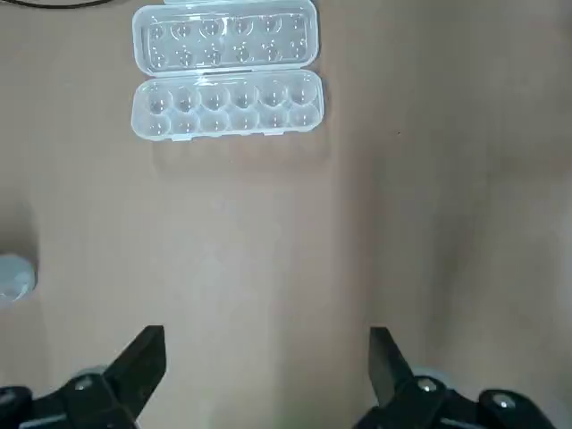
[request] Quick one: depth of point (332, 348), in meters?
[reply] 0.640 meters.
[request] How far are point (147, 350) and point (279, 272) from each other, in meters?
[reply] Around 0.508 meters.
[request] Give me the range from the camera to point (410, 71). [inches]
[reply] 23.0 inches, roughly.
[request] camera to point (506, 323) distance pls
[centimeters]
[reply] The camera is 62.9 centimeters from point (506, 323).
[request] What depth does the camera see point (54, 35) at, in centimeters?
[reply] That's 58.4 centimeters.
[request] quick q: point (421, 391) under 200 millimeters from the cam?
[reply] Yes.
